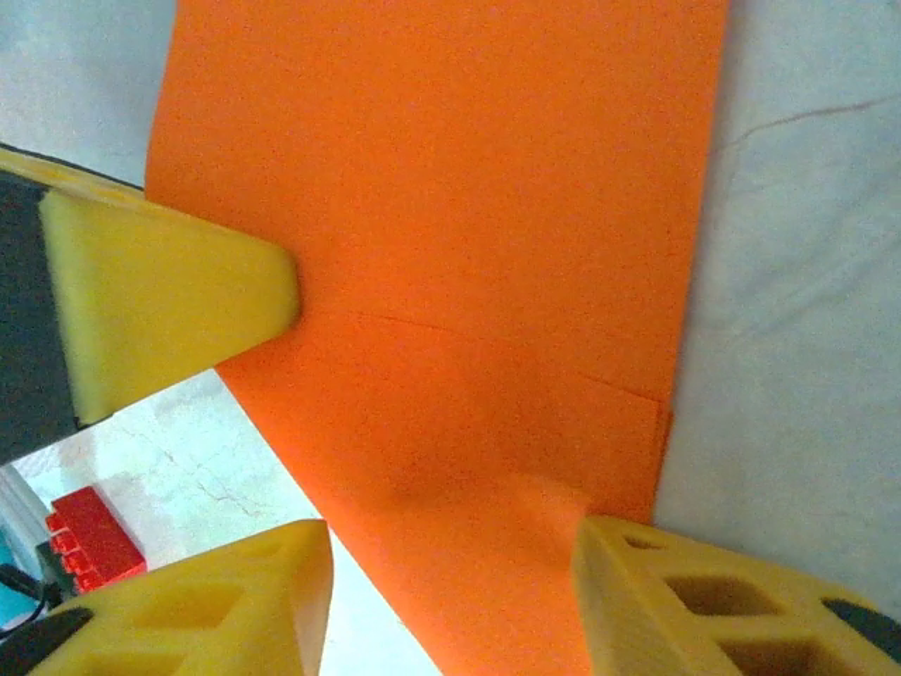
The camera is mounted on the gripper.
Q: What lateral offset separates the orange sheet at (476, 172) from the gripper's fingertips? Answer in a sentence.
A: The left/right displacement of the orange sheet relative to the tool tip is 0.3 centimetres to the right.
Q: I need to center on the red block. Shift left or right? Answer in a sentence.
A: To center on the red block, the arm must translate left.
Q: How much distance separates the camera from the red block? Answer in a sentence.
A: From the lens, the red block is about 27.1 centimetres away.
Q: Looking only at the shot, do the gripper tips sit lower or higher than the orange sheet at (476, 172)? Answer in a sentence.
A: The gripper tips are lower in the shot.
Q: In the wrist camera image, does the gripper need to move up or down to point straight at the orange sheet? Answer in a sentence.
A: To face the orange sheet head-on, the arm should shift in its camera frame up.
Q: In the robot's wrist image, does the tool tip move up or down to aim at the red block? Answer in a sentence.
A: In the camera picture, the jaws need to travel toward the red block by going down.
